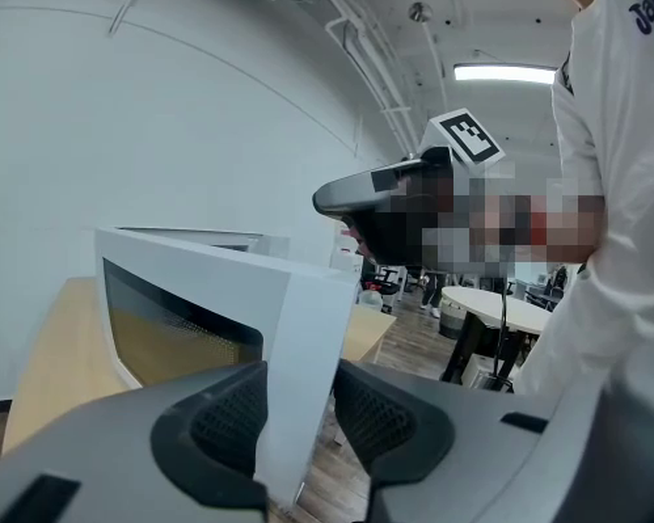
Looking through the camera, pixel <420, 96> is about 3.19 meters away.
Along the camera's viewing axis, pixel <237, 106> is 1.11 meters out.
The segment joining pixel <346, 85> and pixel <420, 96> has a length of 2.11 meters.
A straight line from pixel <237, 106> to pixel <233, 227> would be 0.89 meters long.
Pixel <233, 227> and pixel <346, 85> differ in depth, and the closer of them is pixel <233, 227>.
